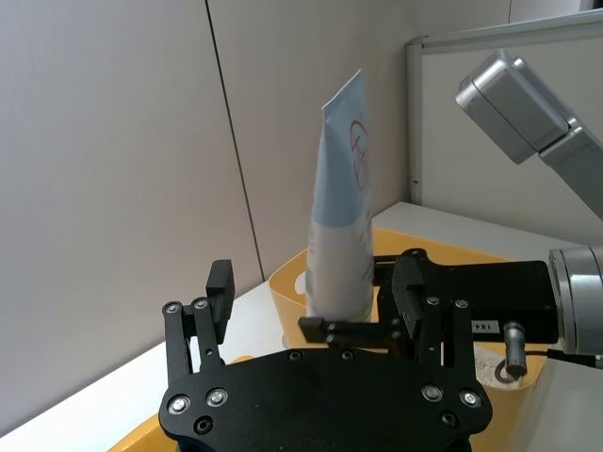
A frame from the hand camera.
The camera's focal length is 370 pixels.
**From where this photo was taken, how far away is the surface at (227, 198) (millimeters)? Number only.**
599

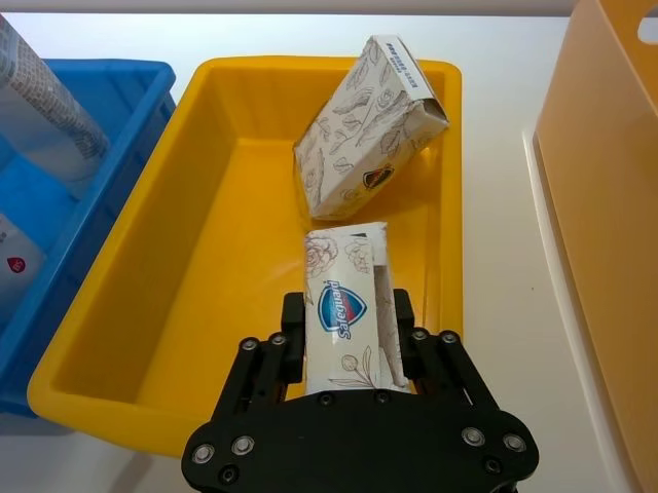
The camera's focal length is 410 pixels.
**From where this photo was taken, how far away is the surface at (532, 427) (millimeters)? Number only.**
213

